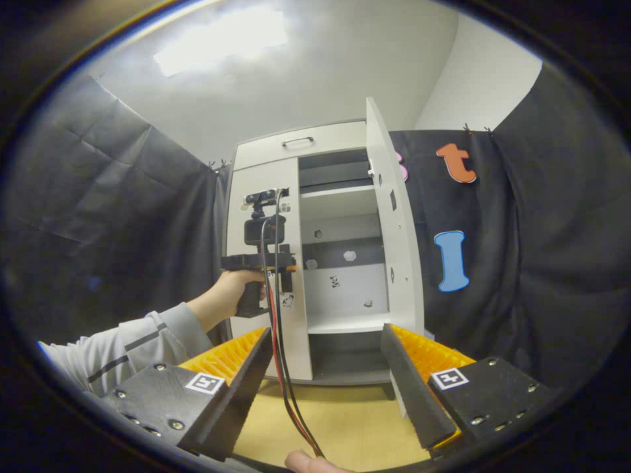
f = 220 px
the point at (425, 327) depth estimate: 800 millimetres.
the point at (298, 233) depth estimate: 597 millimetres.
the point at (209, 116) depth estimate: 1784 millimetres.
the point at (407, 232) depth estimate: 293 millimetres.
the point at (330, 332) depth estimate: 534 millimetres.
